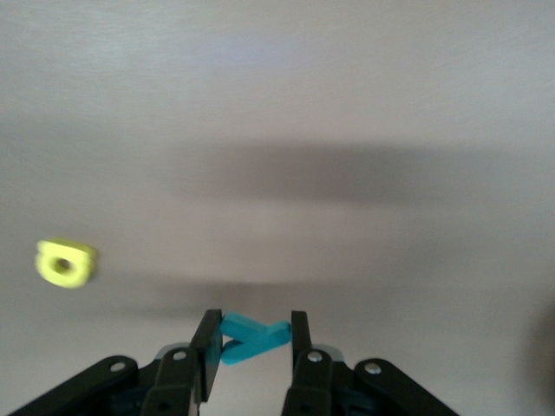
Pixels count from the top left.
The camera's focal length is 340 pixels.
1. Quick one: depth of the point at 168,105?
16.5 cm
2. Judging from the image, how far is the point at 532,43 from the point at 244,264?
18.5 cm
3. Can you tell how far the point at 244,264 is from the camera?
19.2 cm
